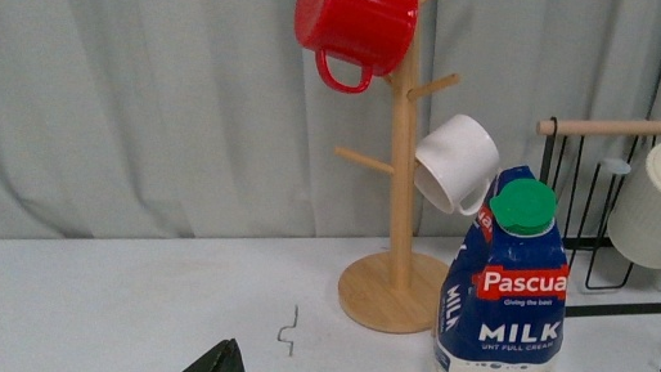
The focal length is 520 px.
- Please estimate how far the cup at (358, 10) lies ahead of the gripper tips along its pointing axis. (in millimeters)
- ~297 millimeters
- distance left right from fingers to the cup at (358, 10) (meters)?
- 0.034 meters to the left
